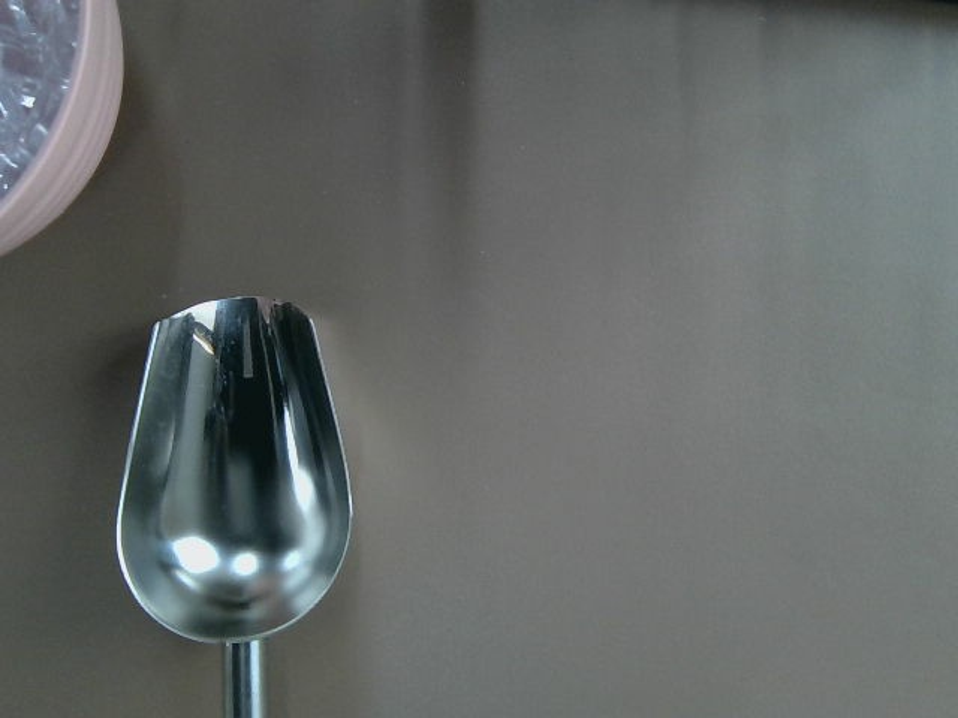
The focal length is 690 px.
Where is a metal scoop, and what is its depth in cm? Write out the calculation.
Location: (234, 519)
Edge pixels: (214, 640), (270, 301)
Span in the image = √((270 - 214)² + (640 - 301)²) = 344 px
True span ≈ 14.8 cm
Depth = focal length · true span / span in the image = 690 · 14.8 / 344 = 29.7 cm
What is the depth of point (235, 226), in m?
0.33
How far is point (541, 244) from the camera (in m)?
0.34
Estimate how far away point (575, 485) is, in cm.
34.0
